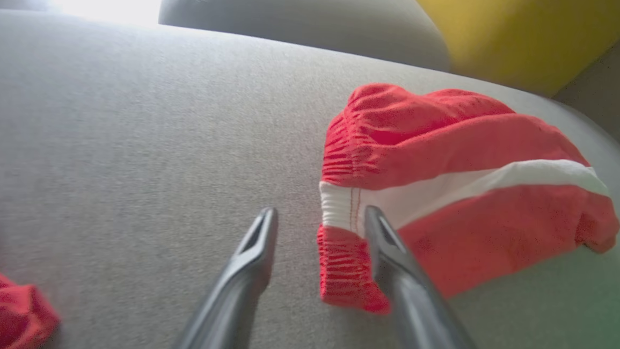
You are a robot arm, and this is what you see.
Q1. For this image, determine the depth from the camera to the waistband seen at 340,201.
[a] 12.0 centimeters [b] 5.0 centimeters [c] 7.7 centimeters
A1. a

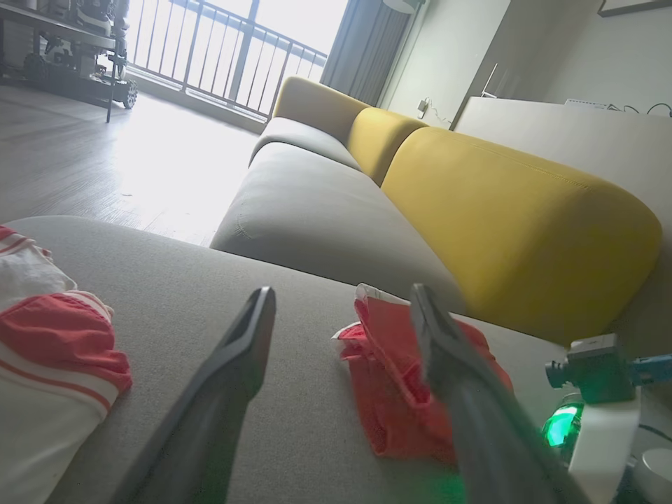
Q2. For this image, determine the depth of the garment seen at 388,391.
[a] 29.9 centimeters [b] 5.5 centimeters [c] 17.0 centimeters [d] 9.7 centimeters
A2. a

